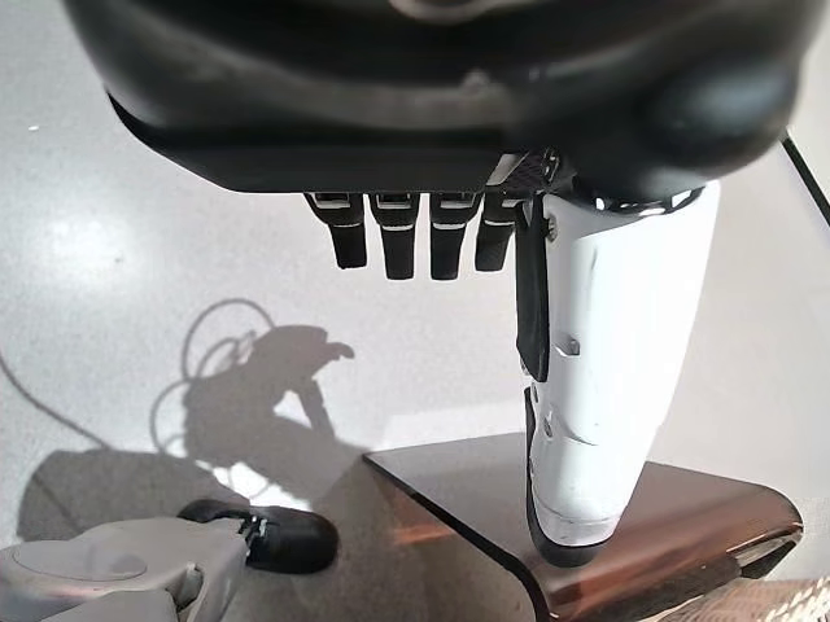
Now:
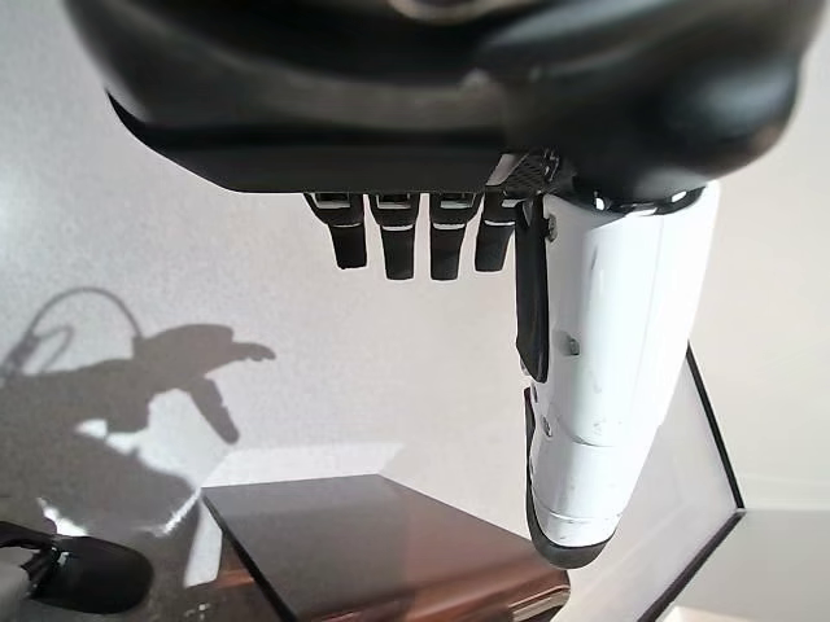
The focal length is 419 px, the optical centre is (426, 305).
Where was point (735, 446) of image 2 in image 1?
out of view
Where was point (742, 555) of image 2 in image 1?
out of view
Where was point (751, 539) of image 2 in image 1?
out of view
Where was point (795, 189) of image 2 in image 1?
out of view
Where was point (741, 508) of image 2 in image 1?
out of view
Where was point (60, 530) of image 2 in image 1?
[253, 502]
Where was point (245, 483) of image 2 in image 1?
[401, 448]
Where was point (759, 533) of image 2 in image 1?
out of view
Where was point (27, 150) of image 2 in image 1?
[159, 168]
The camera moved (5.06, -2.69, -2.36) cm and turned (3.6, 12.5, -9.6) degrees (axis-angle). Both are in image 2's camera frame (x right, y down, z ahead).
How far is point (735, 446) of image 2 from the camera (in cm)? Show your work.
Same point in image 1: out of view, so can't triangulate
Estimated depth ≈ 155.8 cm
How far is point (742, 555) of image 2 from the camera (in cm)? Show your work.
Same point in image 1: out of view, so can't triangulate
Estimated depth ≈ 130.0 cm
